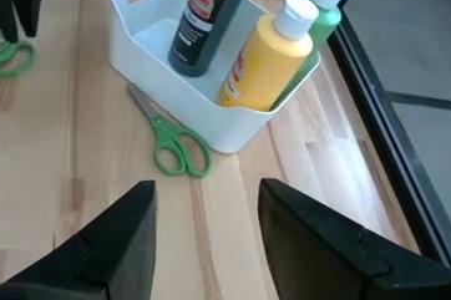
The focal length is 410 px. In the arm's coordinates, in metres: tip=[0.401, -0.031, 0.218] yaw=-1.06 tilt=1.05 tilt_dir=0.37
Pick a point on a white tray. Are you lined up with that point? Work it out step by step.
White tray: at (244, 126)
Where the gripper would land if lowered straight down: below the picture
Offset right in the picture: about 0.093 m
Offset up in the picture: about 0.185 m
Picture right, in the arm's axes = (cos(yaw), sin(yaw)) = (cos(-1.06), sin(-1.06)) = (0.489, -0.872)
Picture up, in the arm's axes = (-sin(yaw), cos(yaw)) = (0.872, 0.489)
Move = offset right * picture right + offset up * picture up = 0.093 * (0.489, -0.872) + 0.185 * (0.872, 0.489) = (0.207, 0.009) m
Goal = tip + move = (0.401, -0.031) + (0.207, 0.009) = (0.608, -0.022) m
Distance to move = sqrt(0.207^2 + 0.009^2) = 0.207 m
Lined up (within 0.02 m)? 0.207 >= 0.02, so no
